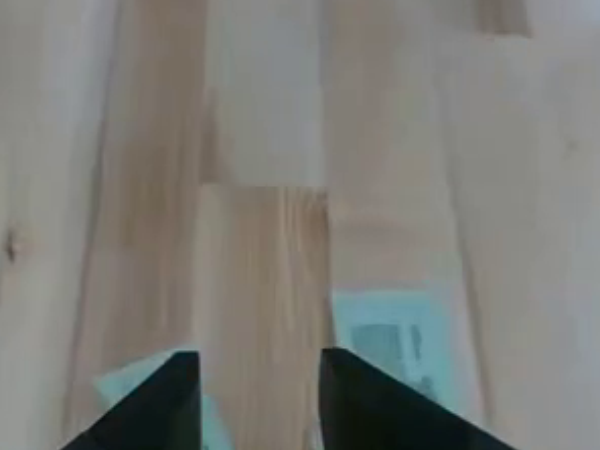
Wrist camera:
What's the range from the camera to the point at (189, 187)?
Approx. 21.8 centimetres.
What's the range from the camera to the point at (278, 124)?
Approx. 23.8 centimetres.
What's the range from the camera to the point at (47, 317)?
Approx. 18.7 centimetres.
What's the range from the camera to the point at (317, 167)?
Approx. 23.2 centimetres.
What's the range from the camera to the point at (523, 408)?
Approx. 20.2 centimetres.
